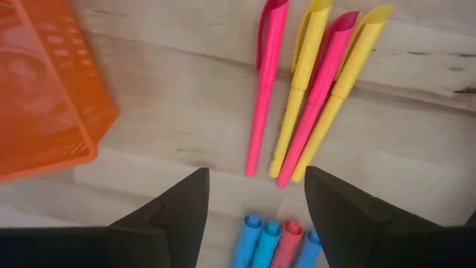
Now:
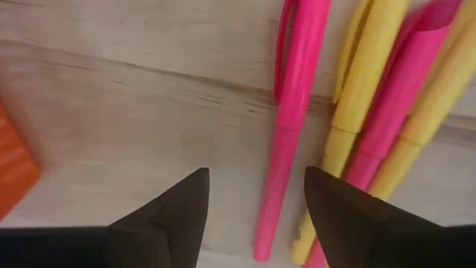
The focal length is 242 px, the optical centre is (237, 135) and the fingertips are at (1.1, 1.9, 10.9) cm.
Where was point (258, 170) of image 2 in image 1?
[249, 114]
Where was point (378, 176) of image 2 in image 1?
[320, 117]
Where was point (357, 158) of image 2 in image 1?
[306, 105]
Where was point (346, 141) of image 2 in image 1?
[299, 95]
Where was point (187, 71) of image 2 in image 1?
[207, 53]
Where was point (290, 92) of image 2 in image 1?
[265, 65]
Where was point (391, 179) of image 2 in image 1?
[327, 119]
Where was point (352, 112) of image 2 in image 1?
[302, 77]
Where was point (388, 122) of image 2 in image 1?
[323, 84]
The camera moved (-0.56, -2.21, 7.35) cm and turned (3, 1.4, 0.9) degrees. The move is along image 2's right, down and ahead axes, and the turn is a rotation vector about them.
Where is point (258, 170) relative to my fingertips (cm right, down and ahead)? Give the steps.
Match in image 1: (249, 114)
Lens distortion: small
With the camera's turn undone = (249, 114) rotated by (-3, -1.4, -0.9) degrees = (243, 127)
Shift in y = 127 − 170 = -43 px
Pixels from centre = 127 − 135 = -8 px
Depth = (focal length × move down − pixels from centre × move ahead) ÷ shift = (242 × (-2.21) − (-8) × 7.35) ÷ (-43) = (-534.82 − (-58.8)) ÷ (-43) = -476.02 ÷ (-43) = 11.1 cm
Right of the camera = (x − centre x) × depth ÷ focal length = (258 − 237) × 11.1 ÷ 242 = 1.0 cm
Down from the camera = (y − centre y) × depth ÷ focal length = (170 − 135) × 11.1 ÷ 242 = 1.6 cm
Offset = (right, down, depth) − fingertips = (1.0, 1.6, 11.1) − (1.1, 1.9, 10.9) = (-0.1, -0.3, 0.2) cm
Between the fingers? yes
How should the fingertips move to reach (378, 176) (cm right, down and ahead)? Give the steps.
Match in image 1: (320, 117)
Lens distortion: small
With the camera's turn undone = (320, 117) rotated by (-3, -1.4, -0.9) degrees = (313, 129)
Shift in x = 313 − 378 = -65 px
Pixels from centre = 313 − 237 = 76 px
Depth = (focal length × move right − pixels from centre × move ahead) ÷ shift = (242 × (-0.56) − 76 × 7.35) ÷ (-65) = (-135.52 − 558.6) ÷ (-65) = -694.12 ÷ (-65) = 10.7 cm
Right of the camera = (x − centre x) × depth ÷ focal length = (378 − 237) × 10.7 ÷ 242 = 6.2 cm
Down from the camera = (y − centre y) × depth ÷ focal length = (176 − 135) × 10.7 ÷ 242 = 1.8 cm
Offset = (right, down, depth) − fingertips = (6.2, 1.8, 10.7) − (1.1, 1.9, 10.9) = (5.1, -0.1, -0.2) cm
Between the fingers? no
